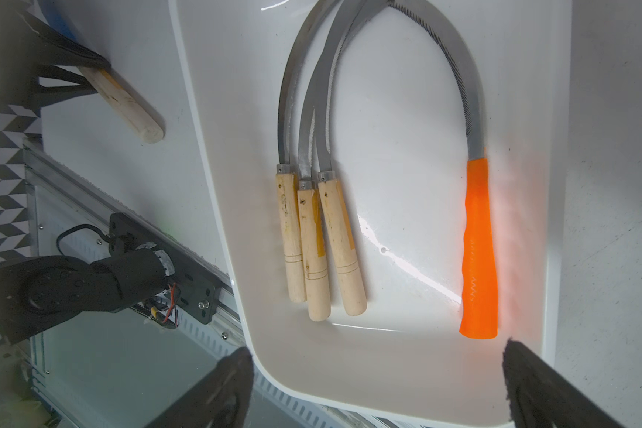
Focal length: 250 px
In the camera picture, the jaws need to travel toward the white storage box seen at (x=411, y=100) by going up.
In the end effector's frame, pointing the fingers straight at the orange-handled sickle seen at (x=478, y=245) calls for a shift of 3.7 inches to the right and 0.9 inches down.
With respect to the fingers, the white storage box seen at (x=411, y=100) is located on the right.
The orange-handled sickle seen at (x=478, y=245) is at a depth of 7.9 inches.
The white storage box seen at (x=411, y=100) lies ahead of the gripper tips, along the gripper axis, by 6.2 inches.
